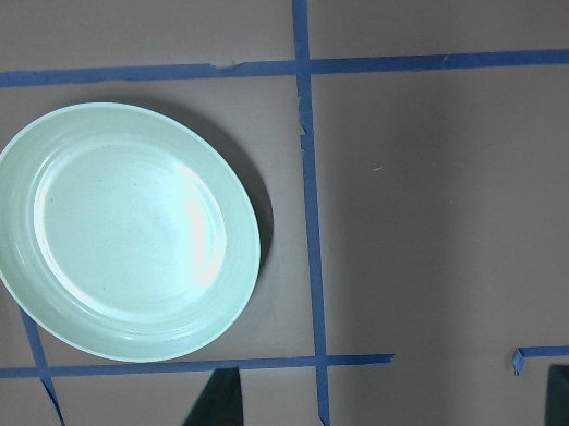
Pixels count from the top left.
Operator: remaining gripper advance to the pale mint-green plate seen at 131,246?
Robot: about 234 millimetres
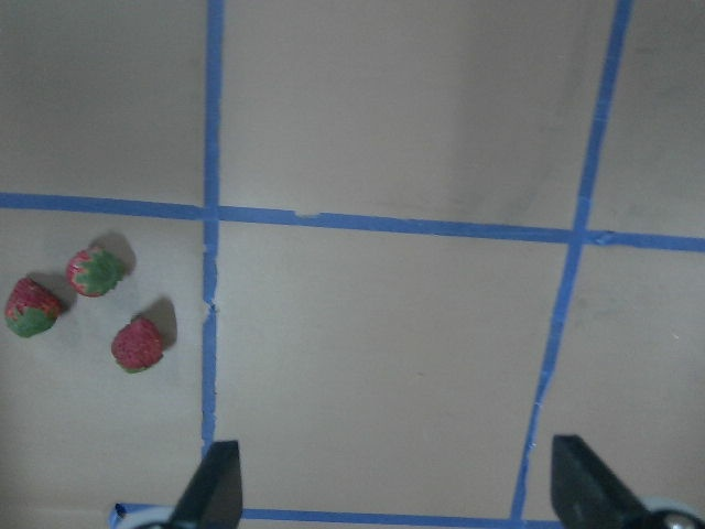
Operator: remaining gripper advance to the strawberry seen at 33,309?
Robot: about 158 millimetres
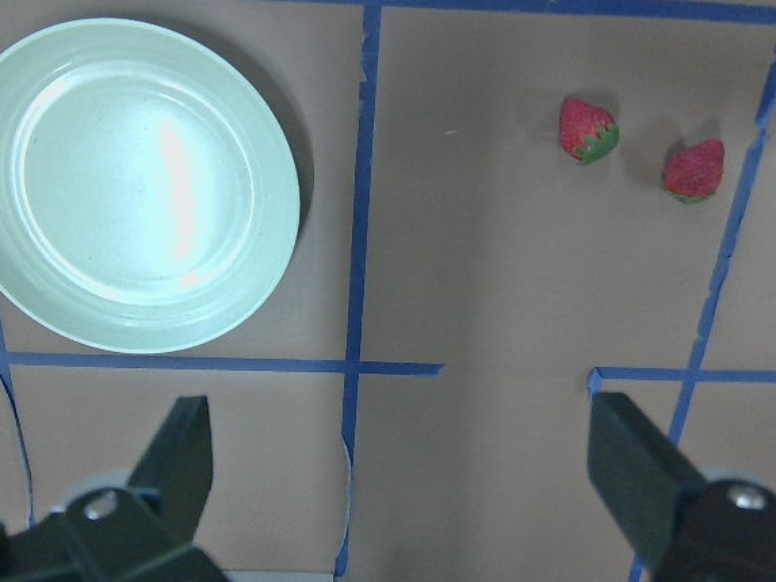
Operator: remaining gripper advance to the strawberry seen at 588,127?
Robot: about 214 millimetres
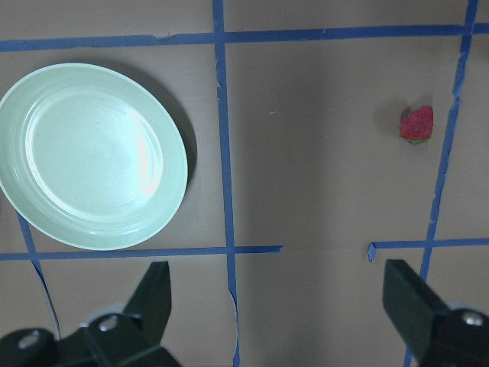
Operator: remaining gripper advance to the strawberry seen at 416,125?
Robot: about 205 millimetres
